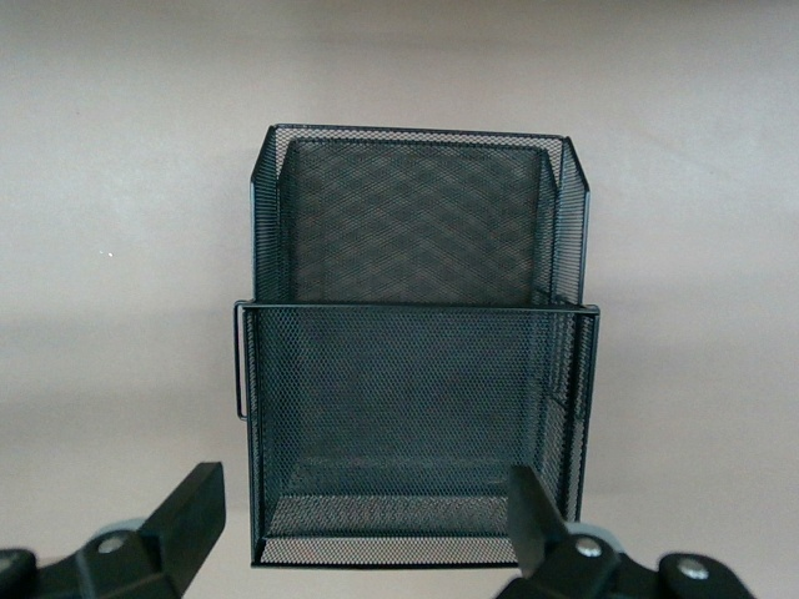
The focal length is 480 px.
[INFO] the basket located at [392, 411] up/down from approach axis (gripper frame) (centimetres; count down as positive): 9
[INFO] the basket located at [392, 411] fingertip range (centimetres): 33
